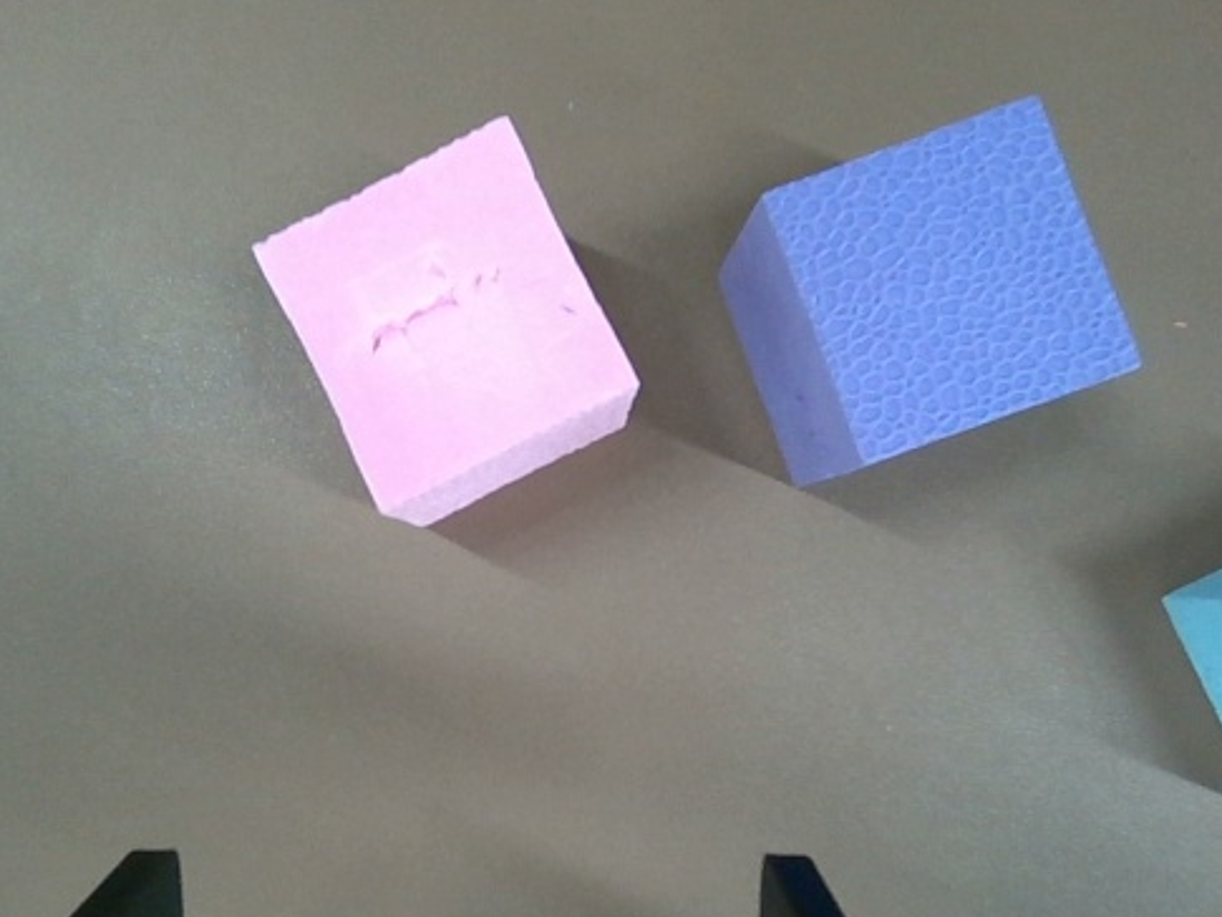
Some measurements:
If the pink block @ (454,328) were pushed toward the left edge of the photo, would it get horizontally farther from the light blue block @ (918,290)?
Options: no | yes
yes
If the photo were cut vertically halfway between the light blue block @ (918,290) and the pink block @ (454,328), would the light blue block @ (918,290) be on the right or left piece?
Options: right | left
right
